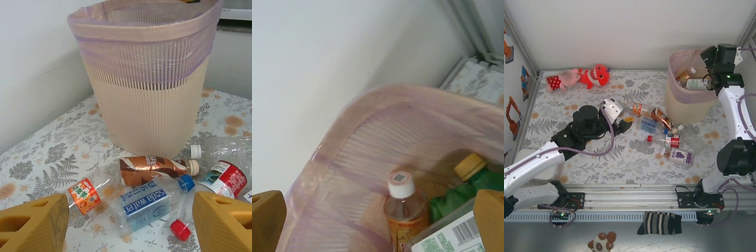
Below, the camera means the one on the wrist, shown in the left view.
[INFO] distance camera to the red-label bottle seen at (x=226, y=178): 349 mm
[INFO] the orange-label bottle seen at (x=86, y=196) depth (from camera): 372 mm
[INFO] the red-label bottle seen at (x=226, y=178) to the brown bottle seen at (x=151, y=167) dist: 132 mm
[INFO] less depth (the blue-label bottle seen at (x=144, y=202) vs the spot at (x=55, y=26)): The blue-label bottle seen at (x=144, y=202)
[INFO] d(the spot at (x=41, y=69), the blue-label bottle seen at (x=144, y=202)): 497 mm
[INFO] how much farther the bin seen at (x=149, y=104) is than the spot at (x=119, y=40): 60 mm
